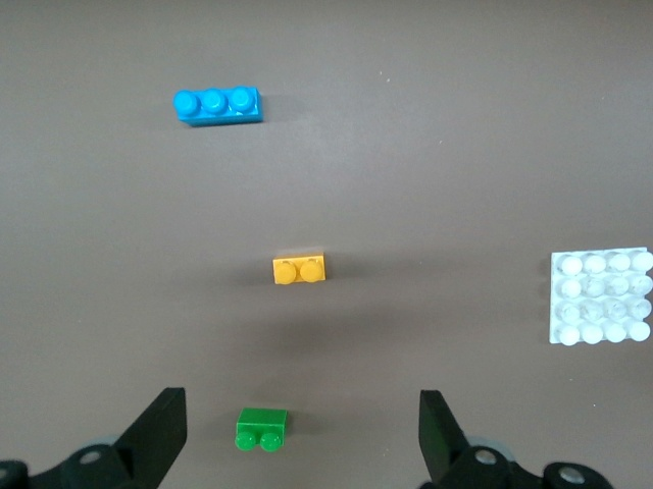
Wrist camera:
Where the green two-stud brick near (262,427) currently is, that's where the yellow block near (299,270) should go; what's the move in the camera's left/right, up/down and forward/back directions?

5 cm left, 21 cm down, 3 cm forward

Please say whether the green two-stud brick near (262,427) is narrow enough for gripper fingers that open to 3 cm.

No

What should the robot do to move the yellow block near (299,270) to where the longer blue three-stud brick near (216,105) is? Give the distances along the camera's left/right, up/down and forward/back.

9 cm left, 19 cm up, 4 cm back

